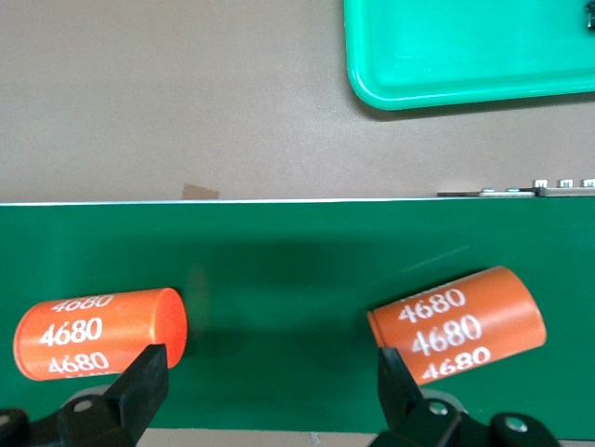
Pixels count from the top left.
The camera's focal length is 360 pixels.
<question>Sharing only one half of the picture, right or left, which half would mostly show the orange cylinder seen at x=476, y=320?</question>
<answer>right</answer>
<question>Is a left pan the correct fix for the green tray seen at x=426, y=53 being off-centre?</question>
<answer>no</answer>
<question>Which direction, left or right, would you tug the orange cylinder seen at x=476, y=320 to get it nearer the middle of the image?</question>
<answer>left</answer>
